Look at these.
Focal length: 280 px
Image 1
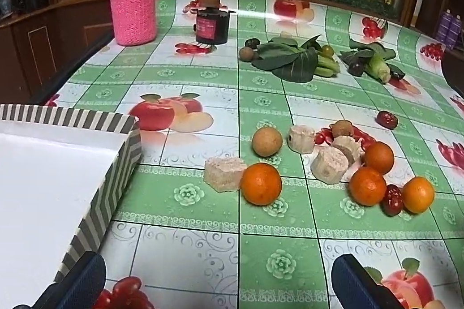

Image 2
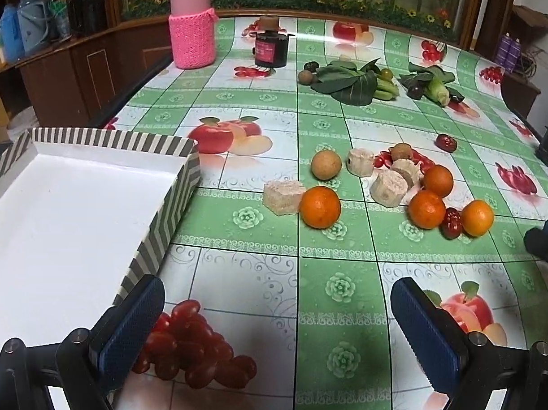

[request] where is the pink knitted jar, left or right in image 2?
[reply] Left.
